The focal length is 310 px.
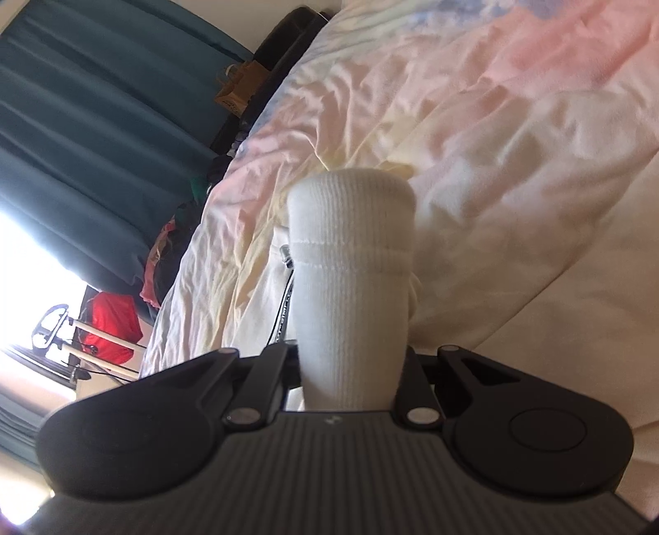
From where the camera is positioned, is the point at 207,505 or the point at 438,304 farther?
the point at 438,304

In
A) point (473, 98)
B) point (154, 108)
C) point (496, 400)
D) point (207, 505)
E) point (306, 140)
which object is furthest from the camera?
point (154, 108)

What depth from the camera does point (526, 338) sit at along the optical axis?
0.113m

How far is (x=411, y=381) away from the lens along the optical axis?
73mm

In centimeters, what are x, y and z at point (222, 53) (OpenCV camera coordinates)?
(-67.6, -121.2, 144.6)

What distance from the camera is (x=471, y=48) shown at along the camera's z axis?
8.46 inches

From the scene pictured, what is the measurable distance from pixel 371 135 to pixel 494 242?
0.655 feet

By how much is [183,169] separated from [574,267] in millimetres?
1678

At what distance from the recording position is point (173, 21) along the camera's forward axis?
1.217 meters

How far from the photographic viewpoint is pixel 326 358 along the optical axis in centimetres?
7.4

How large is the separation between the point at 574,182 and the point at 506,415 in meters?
0.129

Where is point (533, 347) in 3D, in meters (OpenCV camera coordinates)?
(0.085, 0.040, 0.108)

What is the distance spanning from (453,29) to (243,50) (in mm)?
1760

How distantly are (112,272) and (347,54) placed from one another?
4.854 feet

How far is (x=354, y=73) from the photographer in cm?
38.1

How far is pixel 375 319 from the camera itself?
0.072 meters

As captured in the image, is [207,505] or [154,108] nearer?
[207,505]

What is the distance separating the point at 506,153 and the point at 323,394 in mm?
161

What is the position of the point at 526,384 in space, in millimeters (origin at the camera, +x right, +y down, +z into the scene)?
(47, 32, 60)

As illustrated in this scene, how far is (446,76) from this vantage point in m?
0.232

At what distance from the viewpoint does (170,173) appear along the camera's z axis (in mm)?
1403

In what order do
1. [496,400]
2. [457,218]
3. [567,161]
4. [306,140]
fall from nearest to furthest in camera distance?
[496,400] → [567,161] → [457,218] → [306,140]

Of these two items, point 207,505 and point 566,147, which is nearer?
point 207,505
